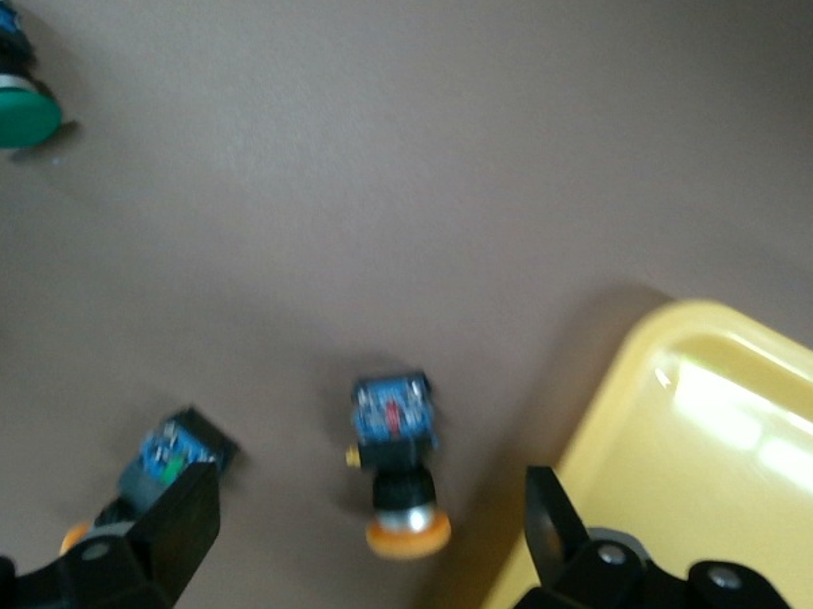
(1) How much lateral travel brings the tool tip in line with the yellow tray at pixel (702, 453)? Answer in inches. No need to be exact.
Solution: Best guess: 6 in to the right.
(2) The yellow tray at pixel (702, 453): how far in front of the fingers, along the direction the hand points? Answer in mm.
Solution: Around 88 mm to go.
